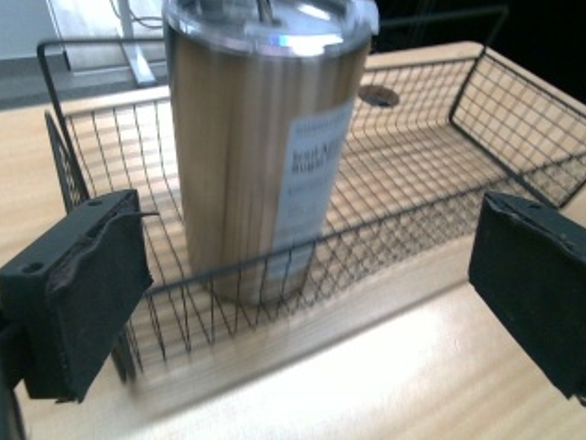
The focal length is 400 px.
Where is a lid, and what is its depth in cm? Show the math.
Pixel: (323, 25)
Edges: (169, 25), (377, 25)
Apparent span = 377 - 169 = 208 px
True span ≈ 8.0 cm
Depth = focal length × true span / apparent span = 400 × 8.0 / 208 = 15.4 cm
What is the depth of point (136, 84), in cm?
156.5
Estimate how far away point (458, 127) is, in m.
0.418
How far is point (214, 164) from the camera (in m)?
0.176
